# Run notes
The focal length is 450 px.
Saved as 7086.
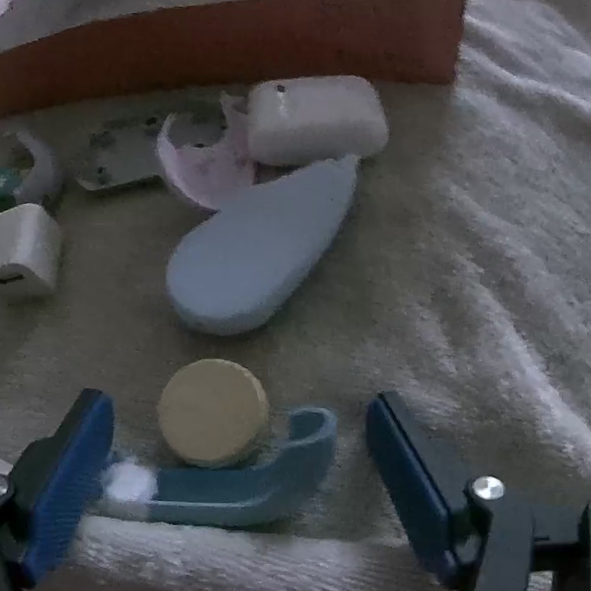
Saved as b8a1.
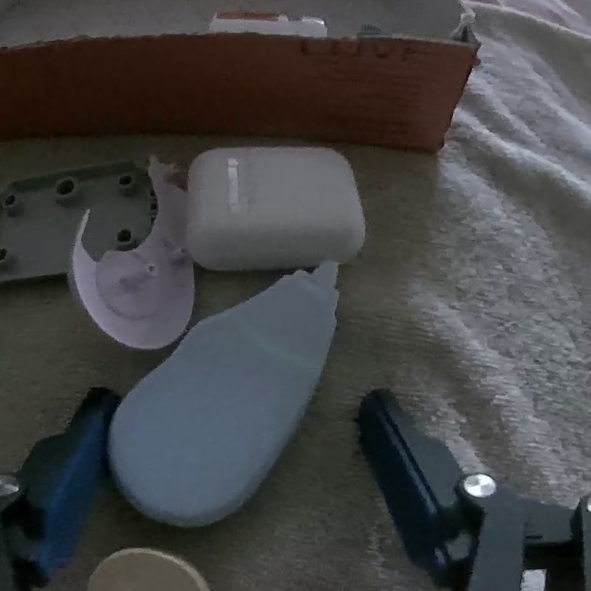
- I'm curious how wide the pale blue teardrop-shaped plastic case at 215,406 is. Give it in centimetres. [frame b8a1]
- 4 centimeters
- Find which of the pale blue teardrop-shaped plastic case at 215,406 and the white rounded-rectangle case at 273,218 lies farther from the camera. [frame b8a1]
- the white rounded-rectangle case
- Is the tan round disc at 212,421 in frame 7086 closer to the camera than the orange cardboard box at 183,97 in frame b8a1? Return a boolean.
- true
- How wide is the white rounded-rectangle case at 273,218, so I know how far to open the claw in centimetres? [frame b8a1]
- 5 centimeters
